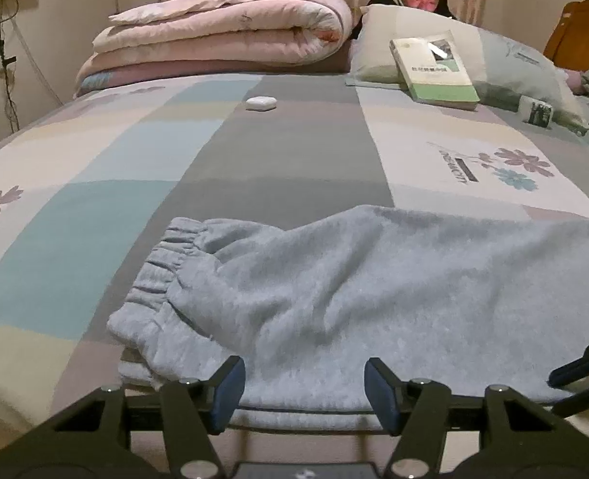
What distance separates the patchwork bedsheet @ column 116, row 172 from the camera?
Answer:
The depth is 43.6 centimeters.
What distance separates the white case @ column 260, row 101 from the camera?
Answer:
The depth is 62.5 centimeters.
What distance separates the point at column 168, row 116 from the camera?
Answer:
The depth is 63.0 centimeters.
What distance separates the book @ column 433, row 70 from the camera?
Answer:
The depth is 76.4 centimeters.
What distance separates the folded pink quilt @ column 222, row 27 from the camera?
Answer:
The depth is 90.0 centimeters.
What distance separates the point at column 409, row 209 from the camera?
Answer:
The depth is 34.5 centimeters.
